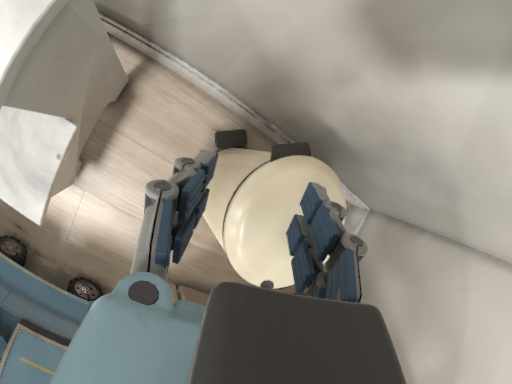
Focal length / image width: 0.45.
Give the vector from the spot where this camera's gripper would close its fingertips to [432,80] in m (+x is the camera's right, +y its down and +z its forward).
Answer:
(0.187, -0.128, 0.021)

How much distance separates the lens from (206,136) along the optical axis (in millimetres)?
643

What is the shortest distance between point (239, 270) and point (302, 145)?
0.228 m

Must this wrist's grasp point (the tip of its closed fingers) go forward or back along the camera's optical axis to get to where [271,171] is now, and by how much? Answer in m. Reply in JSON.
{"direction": "forward", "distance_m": 0.189}

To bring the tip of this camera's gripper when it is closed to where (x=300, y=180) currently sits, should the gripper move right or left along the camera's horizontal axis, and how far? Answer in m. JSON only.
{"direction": "right", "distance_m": 0.070}

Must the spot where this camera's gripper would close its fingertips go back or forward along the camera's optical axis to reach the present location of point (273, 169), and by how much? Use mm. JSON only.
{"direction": "forward", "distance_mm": 191}

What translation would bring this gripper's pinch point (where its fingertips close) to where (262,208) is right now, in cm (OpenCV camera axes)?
(1.1, 1.3, 18.3)

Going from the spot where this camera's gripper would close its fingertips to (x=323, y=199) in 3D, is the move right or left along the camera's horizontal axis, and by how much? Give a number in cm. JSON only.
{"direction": "right", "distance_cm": 4.3}

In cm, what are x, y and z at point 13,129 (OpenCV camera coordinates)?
(-44.5, -11.5, 23.9)

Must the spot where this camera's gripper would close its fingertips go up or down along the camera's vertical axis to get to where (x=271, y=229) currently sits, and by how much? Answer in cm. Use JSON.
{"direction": "down", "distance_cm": 4.5}

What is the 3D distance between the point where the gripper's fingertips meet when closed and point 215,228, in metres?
0.282

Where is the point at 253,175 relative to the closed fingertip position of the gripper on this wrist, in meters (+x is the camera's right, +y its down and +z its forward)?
(-0.002, -0.035, 0.188)

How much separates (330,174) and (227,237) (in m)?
0.203

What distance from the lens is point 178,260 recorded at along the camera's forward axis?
11.6cm

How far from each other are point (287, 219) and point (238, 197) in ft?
0.266

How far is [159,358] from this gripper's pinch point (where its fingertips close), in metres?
0.119

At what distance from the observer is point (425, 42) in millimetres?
136

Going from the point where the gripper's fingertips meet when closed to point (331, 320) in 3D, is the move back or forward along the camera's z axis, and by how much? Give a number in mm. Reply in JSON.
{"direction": "back", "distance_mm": 120}

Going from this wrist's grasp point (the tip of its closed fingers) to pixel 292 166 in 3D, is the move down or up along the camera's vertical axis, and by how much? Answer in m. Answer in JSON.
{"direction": "up", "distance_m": 0.050}

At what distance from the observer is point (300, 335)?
0.026 metres
